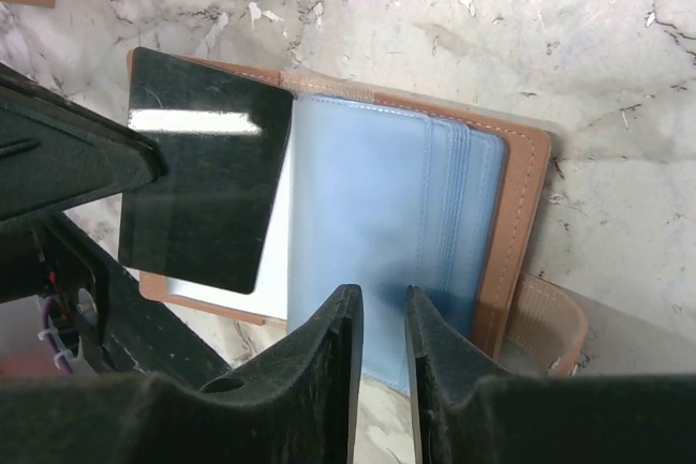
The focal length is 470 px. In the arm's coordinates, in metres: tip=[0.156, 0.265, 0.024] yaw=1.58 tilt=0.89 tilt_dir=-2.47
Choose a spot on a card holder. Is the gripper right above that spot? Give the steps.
Card holder: pixel (521, 224)
Where the gripper would land: (391, 293)
Offset right in the picture ≈ 0.042 m
Offset up in the picture ≈ 0.026 m
Picture right, in the arm's axes = (cos(yaw), sin(yaw)) = (cos(1.58), sin(1.58)) = (-0.009, 1.000)
Picture up, in the arm's axes = (-sin(yaw), cos(yaw)) = (-1.000, -0.009)
Move = offset right × picture right + offset up × picture up = 0.042 × (-0.009, 1.000) + 0.026 × (-1.000, -0.009) = (-0.026, 0.042) m
Target = tip + move = (0.156, 0.265) + (-0.026, 0.042) = (0.130, 0.307) m
Distance to move = √((-0.026)² + 0.042²) = 0.049 m
Lined up (within 0.02 m)? 0.049 ≥ 0.02, so no
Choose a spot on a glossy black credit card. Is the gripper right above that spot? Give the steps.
Glossy black credit card: pixel (204, 170)
Where the gripper would land: (391, 293)
Offset right in the picture ≈ -0.067 m
Offset up in the picture ≈ 0.039 m
Picture right, in the arm's axes = (cos(yaw), sin(yaw)) = (cos(1.58), sin(1.58)) = (-0.009, 1.000)
Picture up, in the arm's axes = (-sin(yaw), cos(yaw)) = (-1.000, -0.009)
Move = offset right × picture right + offset up × picture up = -0.067 × (-0.009, 1.000) + 0.039 × (-1.000, -0.009) = (-0.038, -0.067) m
Target = tip + move = (0.156, 0.265) + (-0.038, -0.067) = (0.118, 0.198) m
Distance to move = √((-0.038)² + (-0.067)²) = 0.077 m
Lined up (within 0.02 m)? 0.077 ≥ 0.02, so no
